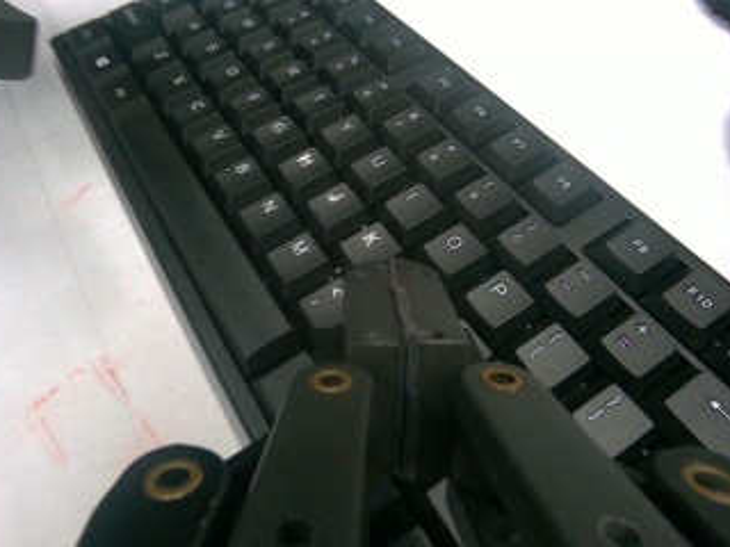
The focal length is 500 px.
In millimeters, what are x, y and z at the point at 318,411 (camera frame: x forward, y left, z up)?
(63, 6, -18)

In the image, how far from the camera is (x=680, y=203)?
0.18 meters

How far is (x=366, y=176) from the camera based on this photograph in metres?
0.16

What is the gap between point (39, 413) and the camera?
0.14 m

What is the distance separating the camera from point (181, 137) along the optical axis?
0.569ft

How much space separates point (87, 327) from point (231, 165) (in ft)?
0.23

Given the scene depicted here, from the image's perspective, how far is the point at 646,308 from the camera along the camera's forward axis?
5.29 inches

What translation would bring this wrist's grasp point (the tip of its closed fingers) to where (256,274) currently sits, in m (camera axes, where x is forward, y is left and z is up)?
(0.029, 0.035, 0.006)

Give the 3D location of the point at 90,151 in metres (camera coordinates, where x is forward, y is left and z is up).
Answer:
(0.195, 0.111, 0.049)

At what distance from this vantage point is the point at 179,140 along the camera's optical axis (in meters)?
0.17

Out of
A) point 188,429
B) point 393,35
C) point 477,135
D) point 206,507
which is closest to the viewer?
point 206,507

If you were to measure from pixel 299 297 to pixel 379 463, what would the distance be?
68mm

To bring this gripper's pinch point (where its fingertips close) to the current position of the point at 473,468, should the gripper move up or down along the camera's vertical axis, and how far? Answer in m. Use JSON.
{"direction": "down", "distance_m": 0.021}

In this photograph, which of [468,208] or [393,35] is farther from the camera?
[393,35]

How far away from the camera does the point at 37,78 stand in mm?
218

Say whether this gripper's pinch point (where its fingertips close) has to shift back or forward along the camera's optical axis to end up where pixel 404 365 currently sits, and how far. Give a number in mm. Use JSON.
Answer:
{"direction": "back", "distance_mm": 36}

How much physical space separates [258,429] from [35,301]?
9.9 cm

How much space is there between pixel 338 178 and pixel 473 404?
0.11 metres

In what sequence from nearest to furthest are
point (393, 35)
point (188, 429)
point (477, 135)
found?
point (188, 429)
point (477, 135)
point (393, 35)

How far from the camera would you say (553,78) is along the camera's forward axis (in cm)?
21.0

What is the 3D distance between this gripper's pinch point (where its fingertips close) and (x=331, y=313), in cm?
2.4

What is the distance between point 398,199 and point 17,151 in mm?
161

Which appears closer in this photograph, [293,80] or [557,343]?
[557,343]

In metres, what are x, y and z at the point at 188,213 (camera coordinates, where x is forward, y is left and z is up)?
(0.155, 0.056, 0.019)

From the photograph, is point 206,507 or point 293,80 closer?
point 206,507

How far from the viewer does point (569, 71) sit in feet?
0.69
